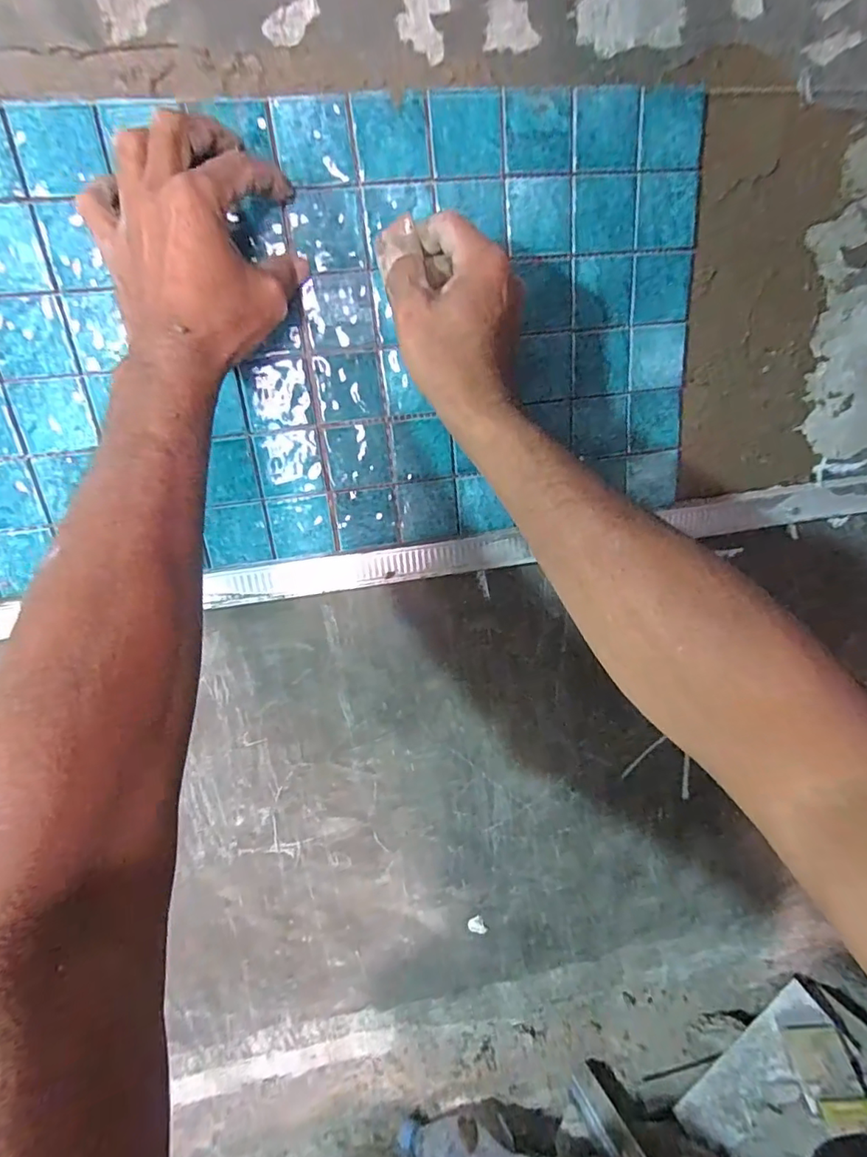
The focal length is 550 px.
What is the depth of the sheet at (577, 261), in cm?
42.0
